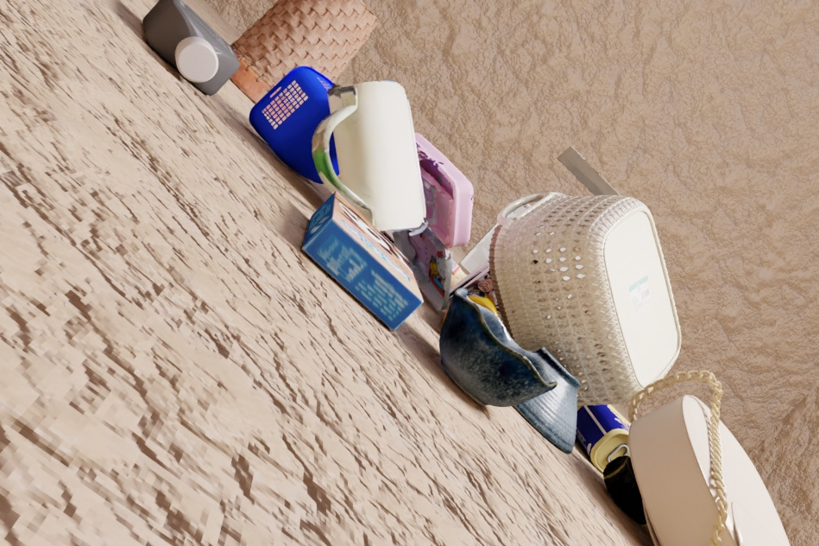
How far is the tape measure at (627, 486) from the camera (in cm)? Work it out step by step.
Edges: (619, 456), (639, 524)
Actual size ≈ 7.0 cm
Apparent size = sqrt((639 - 619)^2 + (524 - 456)^2) = 71 px
Focal length ≈ 790 px
Depth = focal length * actual size / apparent size = 790 * 7.0 / 71 = 77.9 cm
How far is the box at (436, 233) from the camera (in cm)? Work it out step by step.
Edges: (415, 134), (440, 310)
Actual size ≈ 20.1 cm
Apparent size = sqrt((440 - 415)^2 + (310 - 134)^2) = 178 px
Depth = focal length * actual size / apparent size = 790 * 20.1 / 178 = 89.2 cm
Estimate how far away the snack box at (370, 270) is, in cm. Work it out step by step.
Edges: (312, 214), (417, 308)
Actual size ≈ 10.9 cm
Apparent size = sqrt((417 - 312)^2 + (308 - 214)^2) = 141 px
Depth = focal length * actual size / apparent size = 790 * 10.9 / 141 = 61.1 cm
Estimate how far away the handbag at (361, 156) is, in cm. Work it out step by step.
Edges: (382, 80), (382, 231)
Actual size ≈ 14.5 cm
Apparent size = 231 - 80 = 151 px
Depth = focal length * actual size / apparent size = 790 * 14.5 / 151 = 75.9 cm
